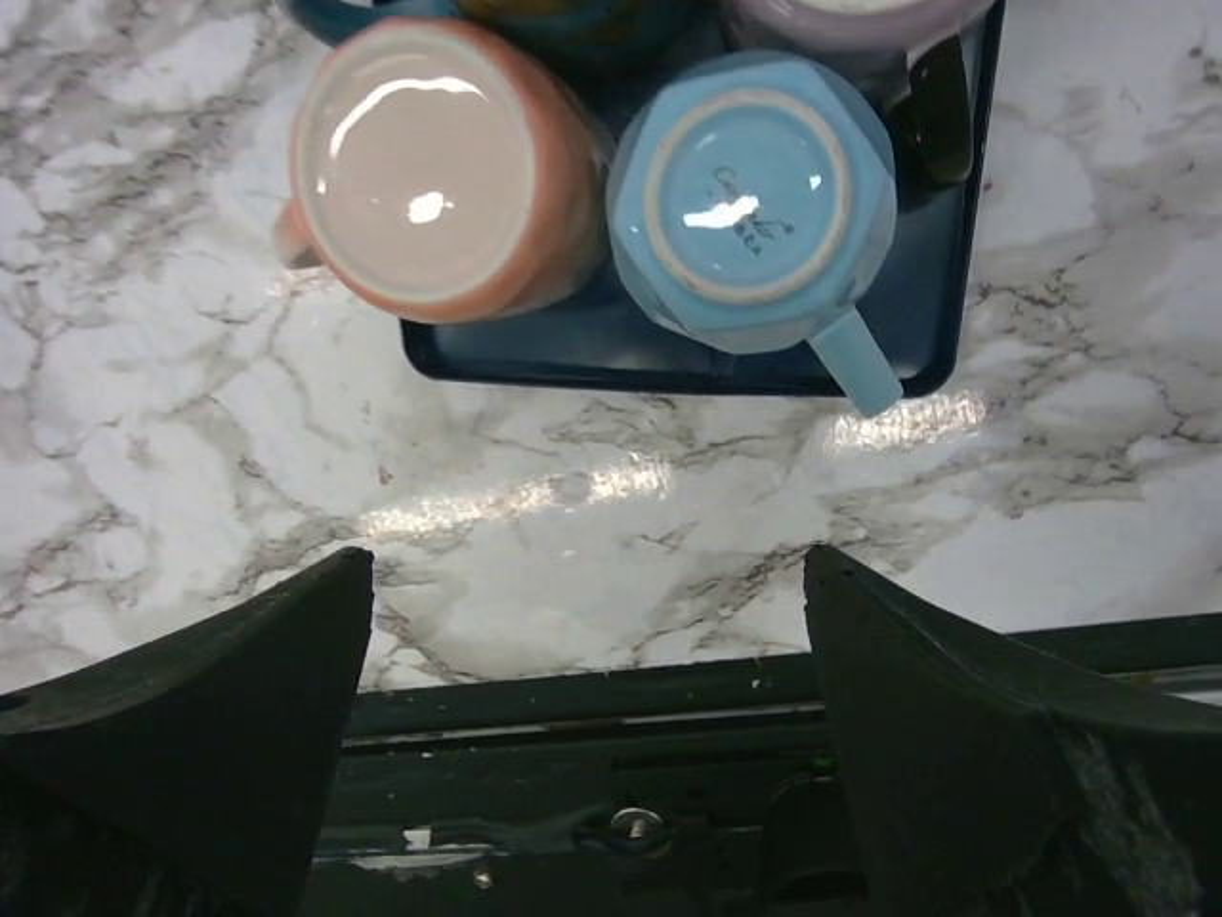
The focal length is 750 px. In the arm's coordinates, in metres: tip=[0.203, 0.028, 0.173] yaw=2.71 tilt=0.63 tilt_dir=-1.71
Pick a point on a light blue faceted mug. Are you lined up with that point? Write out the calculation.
Light blue faceted mug: at (753, 176)
Where the gripper would land if lowered vertically: (686, 405)
Error right in the image ~ 0.028 m
Error up in the image ~ 0.075 m
Image right, in the arm's axes = (cos(yaw), sin(yaw)) = (cos(2.71), sin(2.71)) = (-0.908, 0.418)
Image up, in the arm's axes = (-sin(yaw), cos(yaw)) = (-0.418, -0.908)
Move = error right * image right + error up * image up = 0.028 * (-0.908, 0.418) + 0.075 * (-0.418, -0.908) = (-0.057, -0.056) m
New position = tip + move = (0.203, 0.028) + (-0.057, -0.056) = (0.146, -0.028) m
Distance to move = sqrt((-0.057)**2 + (-0.056)**2) = 0.080 m
Lined up (within 0.02 m)? 0.080 >= 0.02, so no
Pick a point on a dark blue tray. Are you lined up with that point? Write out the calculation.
Dark blue tray: at (592, 342)
Where the gripper would land if lowered vertically: (686, 405)
Error right in the image ~ -0.038 m
Error up in the image ~ 0.024 m
Image right, in the arm's axes = (cos(yaw), sin(yaw)) = (cos(2.71), sin(2.71)) = (-0.908, 0.418)
Image up, in the arm's axes = (-sin(yaw), cos(yaw)) = (-0.418, -0.908)
Move = error right * image right + error up * image up = -0.038 * (-0.908, 0.418) + 0.024 * (-0.418, -0.908) = (0.024, -0.038) m
New position = tip + move = (0.203, 0.028) + (0.024, -0.038) = (0.227, -0.010) m
Distance to move = sqrt(0.024**2 + (-0.038)**2) = 0.045 m
Lined up (within 0.02 m)? 0.045 >= 0.02, so no
